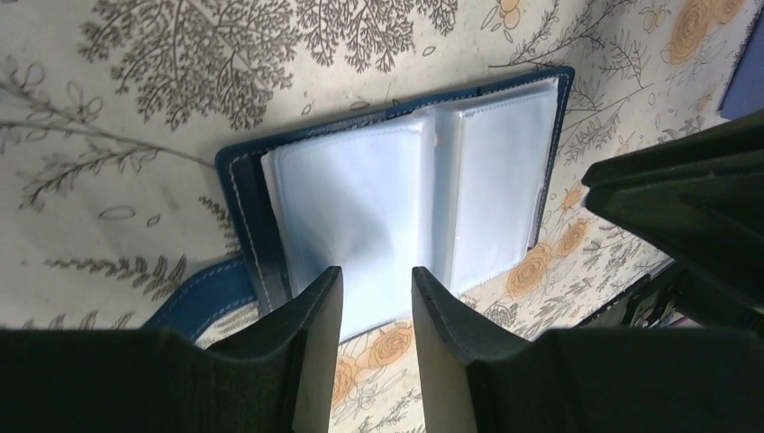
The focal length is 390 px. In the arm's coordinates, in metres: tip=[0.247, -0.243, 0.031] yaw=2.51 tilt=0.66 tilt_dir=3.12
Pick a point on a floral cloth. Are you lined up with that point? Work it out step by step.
Floral cloth: at (144, 81)
Spot straight below the gripper: (368, 259)
Gap right in the picture: about -0.059 m
Gap up in the picture: about 0.072 m
Picture right, in the arm's axes = (cos(yaw), sin(yaw)) = (cos(2.51), sin(2.51)) = (-0.807, 0.590)
Picture up, in the arm's axes = (-sin(yaw), cos(yaw)) = (-0.590, -0.807)
Move = gap right * picture right + gap up * picture up = -0.059 * (-0.807, 0.590) + 0.072 * (-0.590, -0.807) = (0.005, -0.093) m
Goal = tip + move = (0.247, -0.243) + (0.005, -0.093) = (0.252, -0.336) m
Length of the move = sqrt(0.005^2 + (-0.093)^2) = 0.093 m
Lined up (within 0.02 m)? 0.093 >= 0.02, so no
